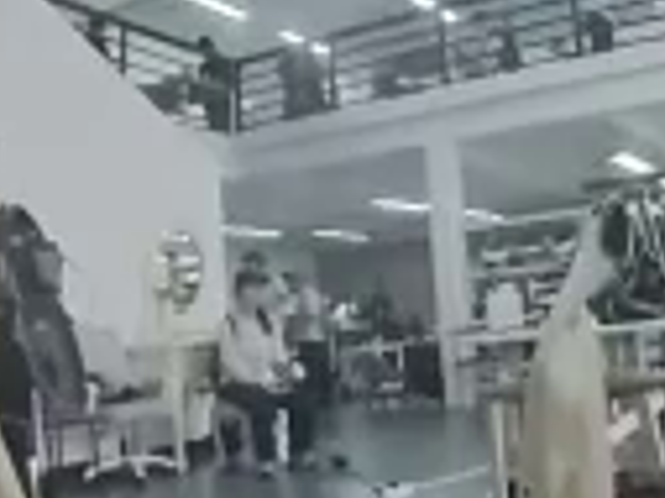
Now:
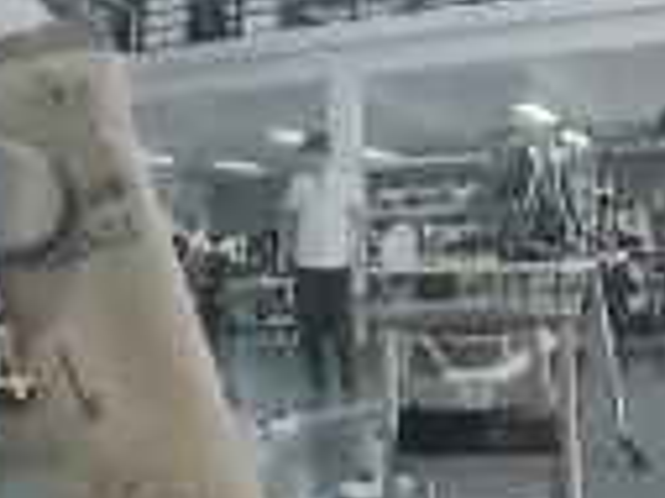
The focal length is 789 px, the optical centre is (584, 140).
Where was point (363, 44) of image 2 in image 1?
[456, 108]
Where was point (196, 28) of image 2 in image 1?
[293, 105]
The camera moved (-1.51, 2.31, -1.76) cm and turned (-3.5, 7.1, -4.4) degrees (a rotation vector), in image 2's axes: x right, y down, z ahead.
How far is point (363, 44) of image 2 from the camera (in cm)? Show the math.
Match in image 1: (456, 108)
Lens distortion: small
Corrected for the turn = (456, 108) rotated by (3.5, -7.1, 4.4) degrees = (357, 44)
Disparity in x = 357 - 363 = -6 px, too small to triangulate
Estimated depth ≈ 634.9 cm
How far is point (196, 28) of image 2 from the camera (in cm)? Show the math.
Match in image 1: (293, 105)
Lens distortion: too large to triangulate
Estimated depth ≈ 688.5 cm
